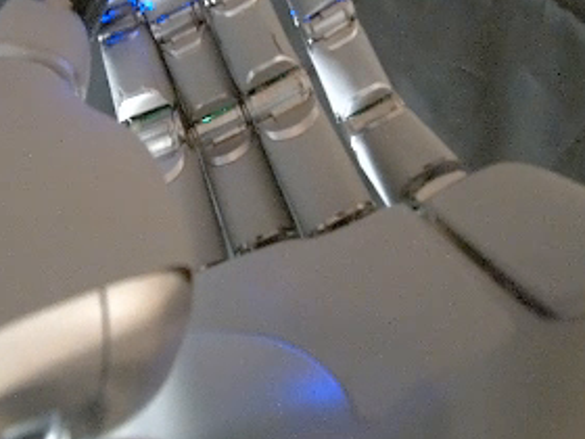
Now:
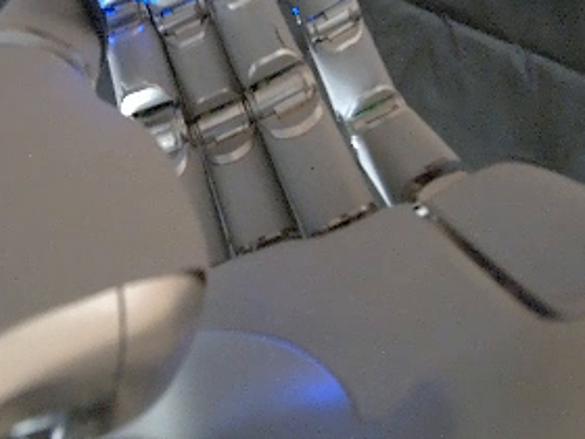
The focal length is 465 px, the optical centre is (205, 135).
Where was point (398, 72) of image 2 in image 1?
out of view
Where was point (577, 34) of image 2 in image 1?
out of view
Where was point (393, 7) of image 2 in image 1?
out of view
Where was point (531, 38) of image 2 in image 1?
out of view
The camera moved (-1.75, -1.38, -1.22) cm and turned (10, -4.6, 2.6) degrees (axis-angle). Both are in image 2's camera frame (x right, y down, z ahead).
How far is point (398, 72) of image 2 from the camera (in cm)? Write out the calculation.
In image 1: out of view, so can't triangulate
Depth ≈ 52.1 cm
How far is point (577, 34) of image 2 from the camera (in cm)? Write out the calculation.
In image 1: out of view, so can't triangulate
Depth ≈ 47.9 cm
